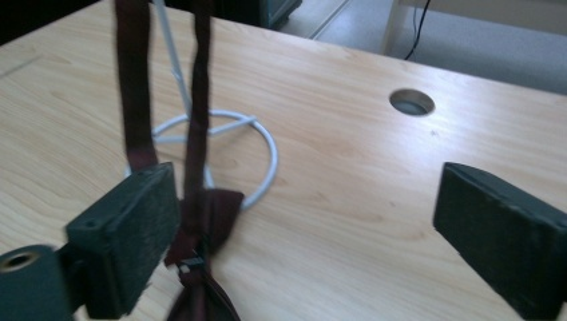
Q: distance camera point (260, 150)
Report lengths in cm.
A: 27.7 cm
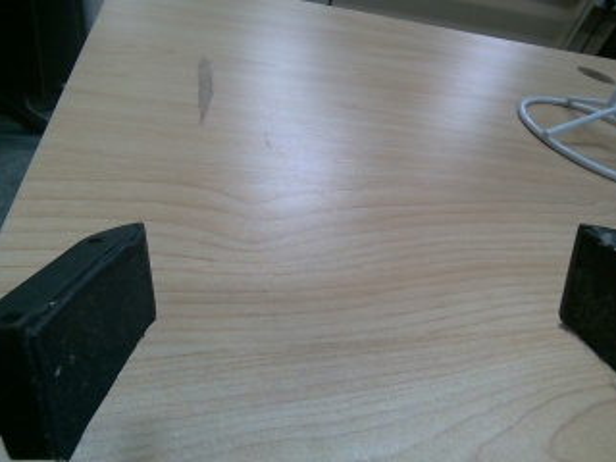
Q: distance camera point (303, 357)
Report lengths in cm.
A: 13.9 cm
